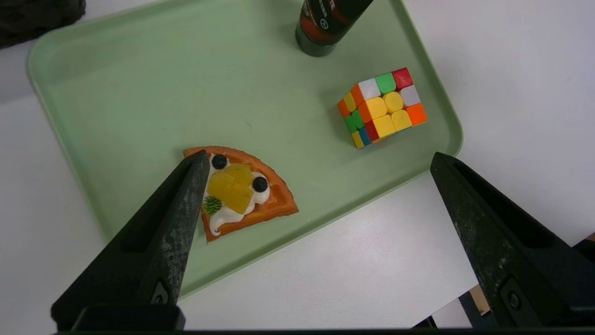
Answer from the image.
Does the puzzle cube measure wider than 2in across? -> Yes.
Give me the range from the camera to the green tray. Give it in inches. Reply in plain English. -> From the lens, the green tray is about 11.6in away.
